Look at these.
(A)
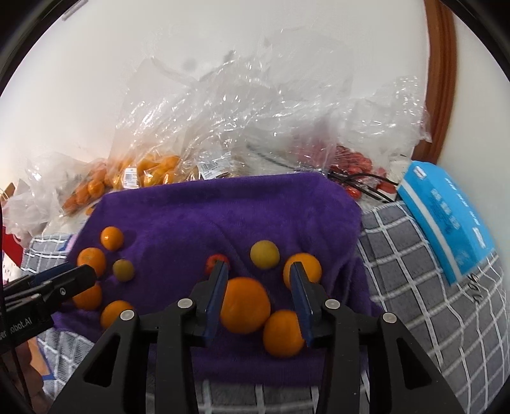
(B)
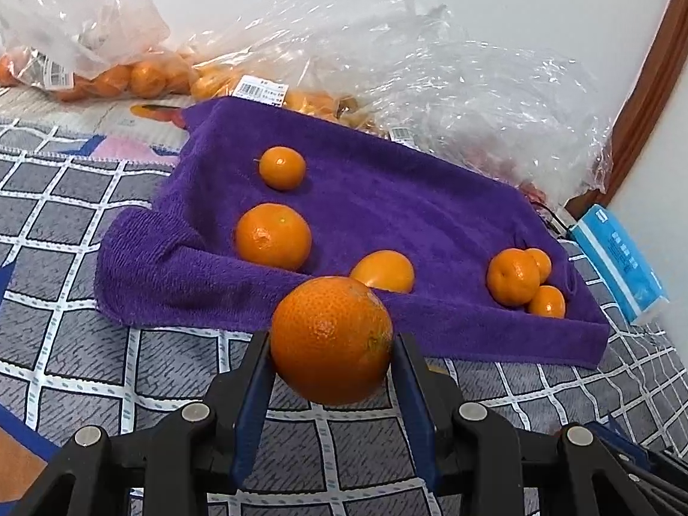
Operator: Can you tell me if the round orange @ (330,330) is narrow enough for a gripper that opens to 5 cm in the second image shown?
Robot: yes
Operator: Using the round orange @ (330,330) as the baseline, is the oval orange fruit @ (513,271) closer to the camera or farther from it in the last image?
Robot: farther
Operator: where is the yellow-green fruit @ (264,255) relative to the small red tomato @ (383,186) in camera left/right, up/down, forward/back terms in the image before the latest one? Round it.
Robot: left 18 cm, down 8 cm, back 7 cm
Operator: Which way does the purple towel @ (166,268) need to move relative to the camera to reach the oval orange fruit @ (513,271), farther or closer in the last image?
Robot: farther
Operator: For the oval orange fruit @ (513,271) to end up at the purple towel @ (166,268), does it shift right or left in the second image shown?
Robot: left
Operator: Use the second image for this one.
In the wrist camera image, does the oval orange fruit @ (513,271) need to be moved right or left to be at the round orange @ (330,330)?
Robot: left
